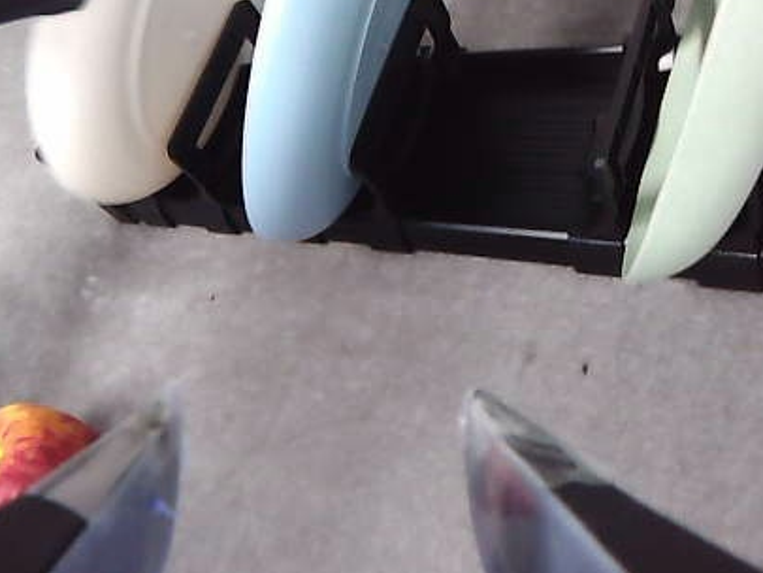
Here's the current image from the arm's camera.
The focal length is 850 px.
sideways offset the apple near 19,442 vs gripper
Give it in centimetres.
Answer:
14.8 cm left
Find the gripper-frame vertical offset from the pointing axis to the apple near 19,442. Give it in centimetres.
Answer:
16.3 cm down
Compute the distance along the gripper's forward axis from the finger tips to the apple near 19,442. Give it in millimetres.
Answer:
237 mm
